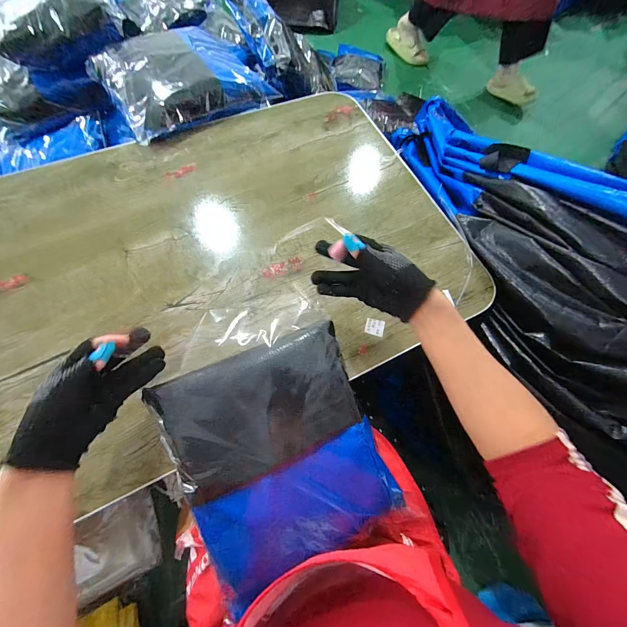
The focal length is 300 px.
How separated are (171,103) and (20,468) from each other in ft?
2.037

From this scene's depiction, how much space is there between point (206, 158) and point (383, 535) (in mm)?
701

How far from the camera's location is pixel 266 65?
71.8 cm

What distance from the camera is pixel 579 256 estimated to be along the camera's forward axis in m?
0.443

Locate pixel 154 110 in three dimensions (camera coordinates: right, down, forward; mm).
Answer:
(-298, -382, 563)

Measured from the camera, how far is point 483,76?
55.77 inches

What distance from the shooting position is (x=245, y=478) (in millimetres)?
342

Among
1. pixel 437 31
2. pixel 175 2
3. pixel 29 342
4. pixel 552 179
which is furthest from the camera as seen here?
pixel 437 31

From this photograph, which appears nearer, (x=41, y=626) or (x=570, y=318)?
(x=41, y=626)

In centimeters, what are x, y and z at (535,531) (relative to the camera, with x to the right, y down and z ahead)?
(19.3, 19.0, 26.0)

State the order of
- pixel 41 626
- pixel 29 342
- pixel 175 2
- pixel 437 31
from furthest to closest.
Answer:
pixel 437 31, pixel 175 2, pixel 29 342, pixel 41 626

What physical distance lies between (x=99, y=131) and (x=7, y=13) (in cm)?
23.2

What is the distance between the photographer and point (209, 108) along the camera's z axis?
23.90 inches

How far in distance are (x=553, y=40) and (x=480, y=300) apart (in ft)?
6.833

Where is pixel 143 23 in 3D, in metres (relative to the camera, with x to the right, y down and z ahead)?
(-0.397, -0.677, 0.697)

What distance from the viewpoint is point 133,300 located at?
1.541 ft

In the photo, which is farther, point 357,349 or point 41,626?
point 357,349

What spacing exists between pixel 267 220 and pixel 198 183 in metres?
0.153

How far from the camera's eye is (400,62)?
1512 millimetres

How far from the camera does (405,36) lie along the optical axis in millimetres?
1447

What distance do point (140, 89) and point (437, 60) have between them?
4.932 ft

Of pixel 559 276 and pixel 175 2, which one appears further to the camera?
pixel 175 2

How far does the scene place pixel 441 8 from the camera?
1338 mm
